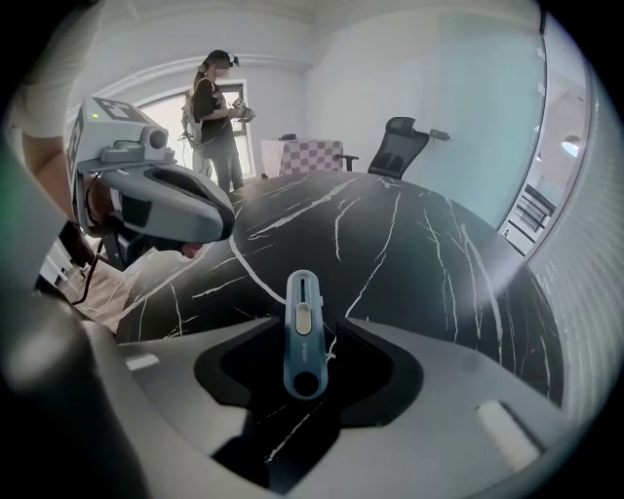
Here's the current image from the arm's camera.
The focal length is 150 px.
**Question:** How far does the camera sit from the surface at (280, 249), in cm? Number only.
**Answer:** 19.6

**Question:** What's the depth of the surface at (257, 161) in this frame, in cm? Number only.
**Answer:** 246.8

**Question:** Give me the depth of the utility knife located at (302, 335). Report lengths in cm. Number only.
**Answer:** 8.7

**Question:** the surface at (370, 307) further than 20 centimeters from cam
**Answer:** no

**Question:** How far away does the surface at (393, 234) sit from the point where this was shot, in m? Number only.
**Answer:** 0.224

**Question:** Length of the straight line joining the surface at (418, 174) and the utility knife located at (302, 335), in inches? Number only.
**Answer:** 69.4

